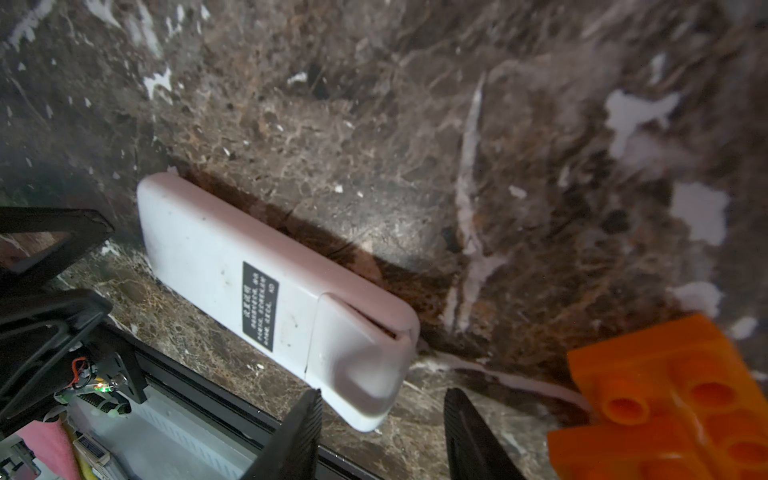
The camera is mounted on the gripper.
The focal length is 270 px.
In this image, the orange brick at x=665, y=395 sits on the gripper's right.
